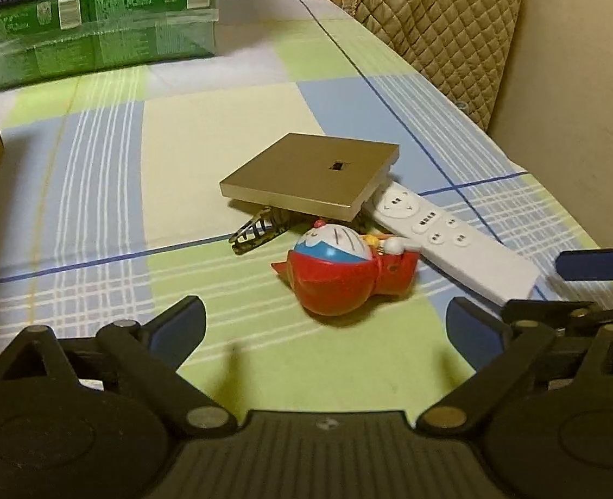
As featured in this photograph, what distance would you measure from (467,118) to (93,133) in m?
0.345

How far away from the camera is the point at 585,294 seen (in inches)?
9.13

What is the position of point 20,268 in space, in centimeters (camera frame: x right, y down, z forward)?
(-17.8, 1.7, 20.7)

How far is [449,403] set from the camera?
0.066 metres

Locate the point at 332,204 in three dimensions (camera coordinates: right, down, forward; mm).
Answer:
(14, -24, 216)

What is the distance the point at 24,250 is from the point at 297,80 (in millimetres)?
289

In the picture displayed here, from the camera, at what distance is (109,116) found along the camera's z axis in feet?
1.020

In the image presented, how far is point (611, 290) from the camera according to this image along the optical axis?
0.766 feet

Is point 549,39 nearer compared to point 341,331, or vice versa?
point 341,331

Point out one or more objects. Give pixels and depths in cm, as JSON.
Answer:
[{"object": "flat gold square panel", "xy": [310, 174], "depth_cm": 24.3}, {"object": "white remote", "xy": [451, 241], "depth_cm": 23.3}, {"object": "hair clip", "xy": [256, 233], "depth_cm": 24.1}]

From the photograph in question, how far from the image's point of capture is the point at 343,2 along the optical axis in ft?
1.749

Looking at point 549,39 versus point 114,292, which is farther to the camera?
point 549,39

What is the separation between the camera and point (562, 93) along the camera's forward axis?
2.186ft

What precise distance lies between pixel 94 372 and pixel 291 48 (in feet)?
1.389

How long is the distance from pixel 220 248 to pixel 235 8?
430 mm

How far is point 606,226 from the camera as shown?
26.02 inches

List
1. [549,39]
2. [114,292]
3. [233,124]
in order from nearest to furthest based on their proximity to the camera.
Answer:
[114,292] < [233,124] < [549,39]

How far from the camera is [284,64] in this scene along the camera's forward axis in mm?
391
